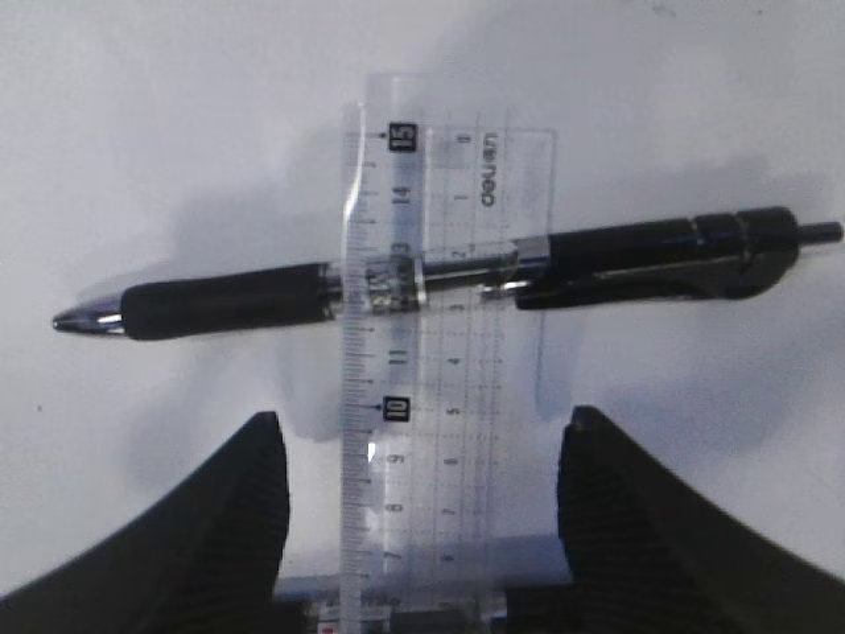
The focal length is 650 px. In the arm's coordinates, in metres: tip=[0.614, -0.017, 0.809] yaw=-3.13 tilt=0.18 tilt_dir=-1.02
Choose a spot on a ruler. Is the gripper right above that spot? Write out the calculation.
Ruler: pixel (431, 395)
Where the gripper would land: (423, 399)
Error right in the picture ≈ 0.001 m
Error up in the picture ≈ 0.001 m
Picture right, in the arm's axes = (cos(yaw), sin(yaw)) = (cos(-3.13), sin(-3.13)) = (-1.000, -0.012)
Picture up, in the arm's axes = (-sin(yaw), cos(yaw)) = (0.012, -1.000)
Move = error right * picture right + error up * picture up = 0.001 * (-1.000, -0.012) + 0.001 * (0.012, -1.000) = (-0.001, -0.001) m
New position = tip + move = (0.614, -0.017) + (-0.001, -0.001) = (0.613, -0.018) m
Length of the move = sqrt((-0.001)^2 + (-0.001)^2) = 0.001 m
Lined up (within 0.02 m)? 0.001 < 0.02, so yes
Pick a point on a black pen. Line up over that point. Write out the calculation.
Black pen: pixel (436, 280)
Where the gripper would land: (423, 399)
Error right in the picture ≈ 0.002 m
Error up in the picture ≈ 0.026 m
Picture right, in the arm's axes = (cos(yaw), sin(yaw)) = (cos(-3.13), sin(-3.13)) = (-1.000, -0.012)
Picture up, in the arm's axes = (-sin(yaw), cos(yaw)) = (0.012, -1.000)
Move = error right * picture right + error up * picture up = 0.002 * (-1.000, -0.012) + 0.026 * (0.012, -1.000) = (-0.002, -0.026) m
New position = tip + move = (0.614, -0.017) + (-0.002, -0.026) = (0.612, -0.043) m
Length of the move = sqrt((-0.002)^2 + (-0.026)^2) = 0.026 m
Lined up before the move (within 0.02 m)? 0.026 >= 0.02, so no
